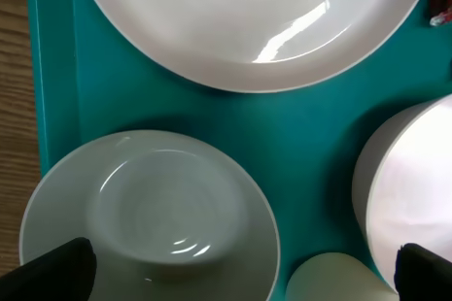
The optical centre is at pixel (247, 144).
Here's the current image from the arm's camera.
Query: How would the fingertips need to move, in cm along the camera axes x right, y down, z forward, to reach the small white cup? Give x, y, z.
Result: (4.7, 4.0, 6.4)
